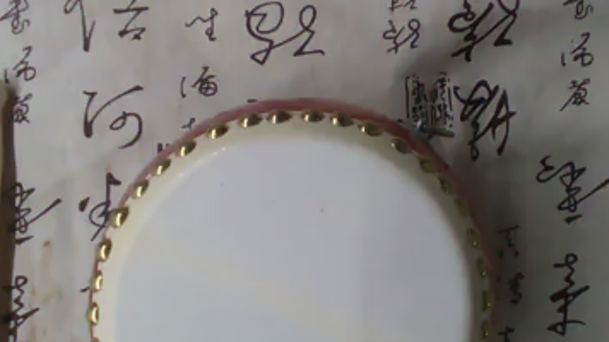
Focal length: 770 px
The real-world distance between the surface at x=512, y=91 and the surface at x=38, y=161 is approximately 0.257 m.
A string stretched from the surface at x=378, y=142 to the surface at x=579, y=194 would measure 0.158 m.
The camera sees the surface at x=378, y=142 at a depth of 0.310 m.
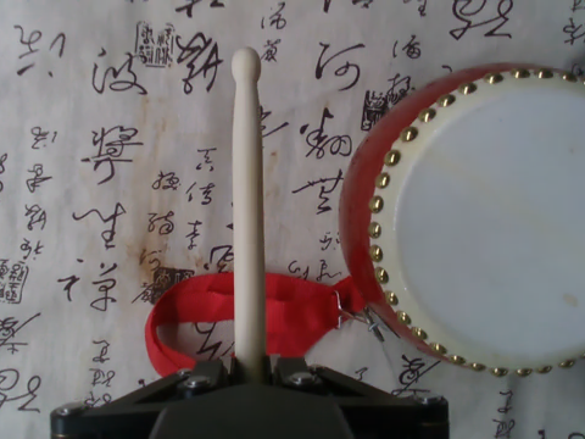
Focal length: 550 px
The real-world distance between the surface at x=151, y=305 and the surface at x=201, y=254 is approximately 0.054 m.
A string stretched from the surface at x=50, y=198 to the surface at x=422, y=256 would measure 0.270 m.
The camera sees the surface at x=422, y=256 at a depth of 0.292 m.
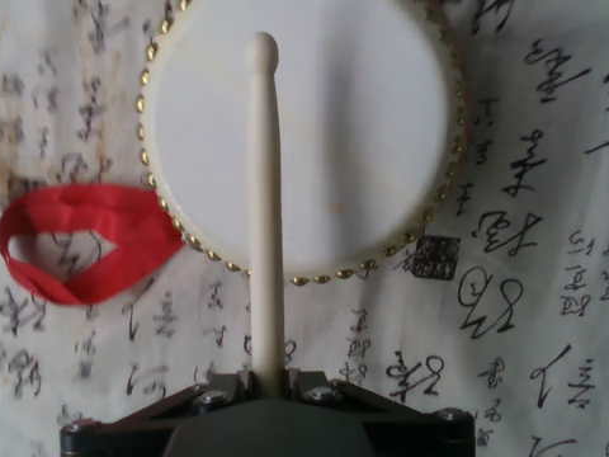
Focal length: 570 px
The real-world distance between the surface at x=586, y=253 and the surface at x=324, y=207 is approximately 0.209 m.
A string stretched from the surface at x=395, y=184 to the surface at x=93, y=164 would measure 0.235 m.
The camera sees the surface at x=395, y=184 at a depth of 0.278 m.
